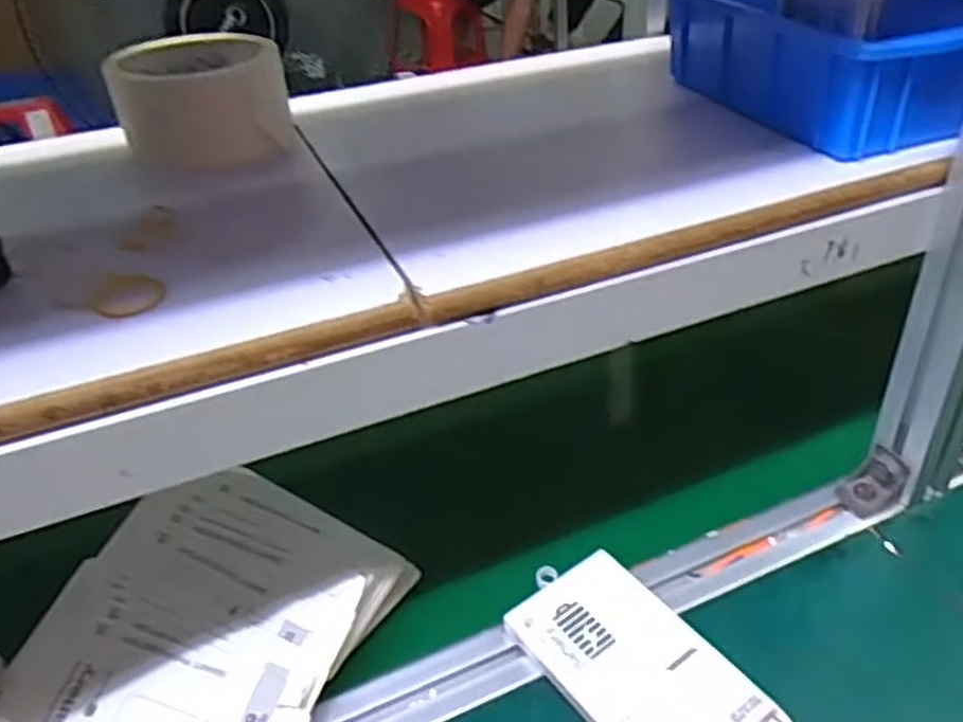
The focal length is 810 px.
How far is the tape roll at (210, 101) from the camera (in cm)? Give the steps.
Opposite edges: (108, 92), (288, 92)
Physical size ≈ 11.6 cm
Size in the image = 288 - 108 = 180 px
Distance = focal length × physical size / size in the image = 810 × 11.6 / 180 = 52.2 cm
